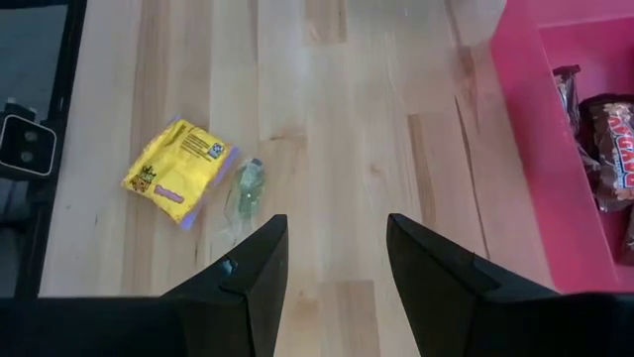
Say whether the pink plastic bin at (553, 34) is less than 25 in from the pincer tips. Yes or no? yes
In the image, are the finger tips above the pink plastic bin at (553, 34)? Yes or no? no
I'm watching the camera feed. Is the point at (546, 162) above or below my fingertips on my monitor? above
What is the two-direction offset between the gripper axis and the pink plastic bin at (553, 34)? right 8.1 in, up 3.0 in
